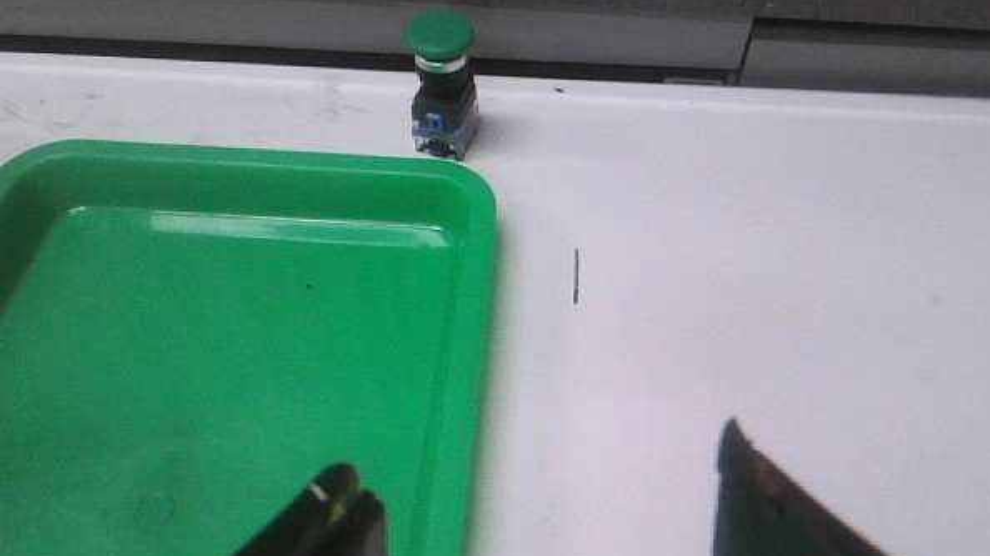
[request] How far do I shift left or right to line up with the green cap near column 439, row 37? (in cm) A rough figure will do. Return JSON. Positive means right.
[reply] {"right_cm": -5}
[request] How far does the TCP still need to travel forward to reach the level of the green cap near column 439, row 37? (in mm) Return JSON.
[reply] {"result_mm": 359}
